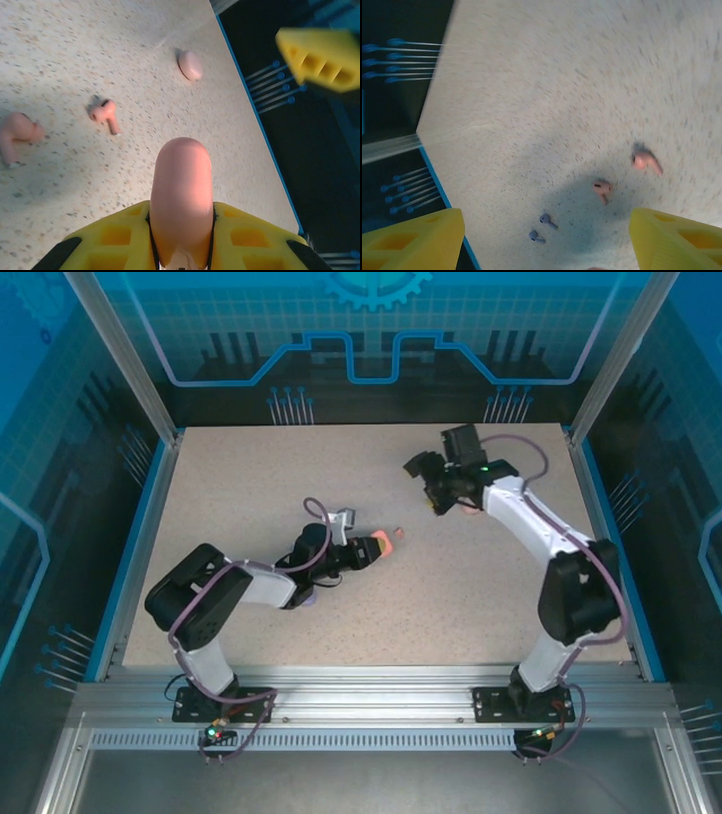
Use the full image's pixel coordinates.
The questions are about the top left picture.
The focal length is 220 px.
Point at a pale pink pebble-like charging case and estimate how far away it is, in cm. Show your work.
Position in the image: (191, 66)
Edges: (183, 51), (197, 79)
Apparent size = sqrt((197 - 183)^2 + (79 - 51)^2) = 31 px
Actual size ≈ 4.8 cm
Depth = focal length * actual size / apparent size = 220 * 4.8 / 31 = 34.1 cm
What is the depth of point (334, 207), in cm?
56.6
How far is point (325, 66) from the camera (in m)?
0.146
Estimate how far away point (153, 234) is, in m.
0.071
